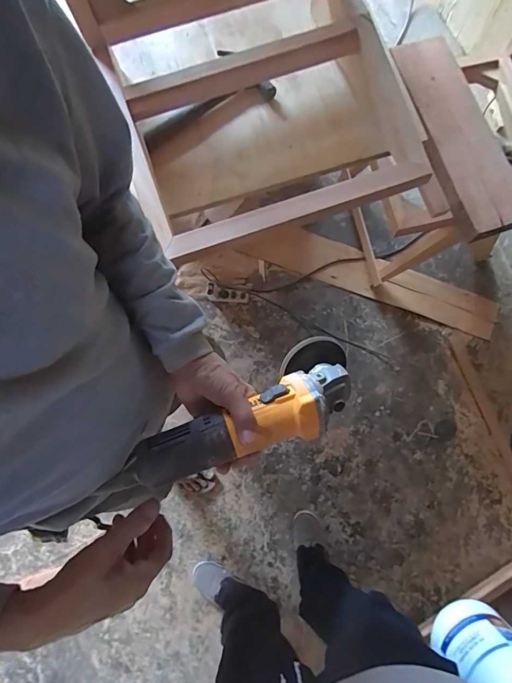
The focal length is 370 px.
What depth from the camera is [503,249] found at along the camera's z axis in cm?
136.2

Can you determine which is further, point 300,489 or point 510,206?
point 300,489

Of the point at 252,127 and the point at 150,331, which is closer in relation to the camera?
the point at 150,331

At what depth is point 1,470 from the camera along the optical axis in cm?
24.8

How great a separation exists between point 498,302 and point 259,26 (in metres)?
1.192

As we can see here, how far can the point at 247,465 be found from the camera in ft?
4.205

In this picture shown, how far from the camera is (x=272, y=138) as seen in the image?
745 mm

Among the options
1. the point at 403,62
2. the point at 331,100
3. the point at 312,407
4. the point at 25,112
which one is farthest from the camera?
the point at 403,62

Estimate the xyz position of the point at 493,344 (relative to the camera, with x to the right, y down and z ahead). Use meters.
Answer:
(0.861, 0.014, 1.308)

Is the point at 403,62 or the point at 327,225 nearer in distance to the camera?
the point at 403,62

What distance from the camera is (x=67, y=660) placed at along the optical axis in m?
1.172

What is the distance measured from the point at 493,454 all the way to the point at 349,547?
58.3 centimetres

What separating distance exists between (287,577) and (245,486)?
31.2cm

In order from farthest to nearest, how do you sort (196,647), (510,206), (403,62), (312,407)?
(196,647), (403,62), (510,206), (312,407)

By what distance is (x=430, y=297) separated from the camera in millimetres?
1351

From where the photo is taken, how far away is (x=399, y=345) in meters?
1.335

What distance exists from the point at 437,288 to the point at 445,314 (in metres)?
0.101

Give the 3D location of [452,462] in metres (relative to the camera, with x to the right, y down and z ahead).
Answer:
(0.675, 0.416, 1.238)

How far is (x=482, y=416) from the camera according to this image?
4.117 feet

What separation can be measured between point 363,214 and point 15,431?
1400 mm

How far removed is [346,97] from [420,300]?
2.704 feet

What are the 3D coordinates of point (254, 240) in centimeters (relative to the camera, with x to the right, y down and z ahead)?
(0.1, -38.4, 143.4)

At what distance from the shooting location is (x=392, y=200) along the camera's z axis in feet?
3.137
